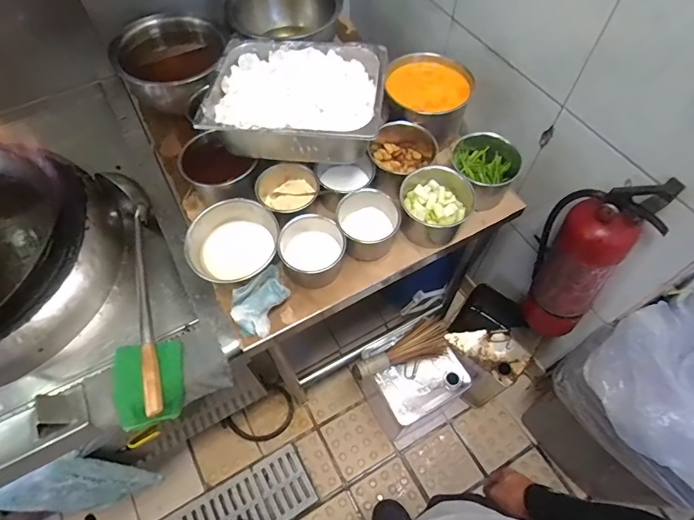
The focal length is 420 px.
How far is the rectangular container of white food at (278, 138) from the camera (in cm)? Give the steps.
Opposite edges: (197, 112), (383, 122)
Actual span ~ 35.6 cm
Span in the image = sqrt((383 - 197)**2 + (122 - 112)**2) = 186 px
Depth = focal length * actual span / span in the image = 420 * 35.6 / 186 = 80.4 cm
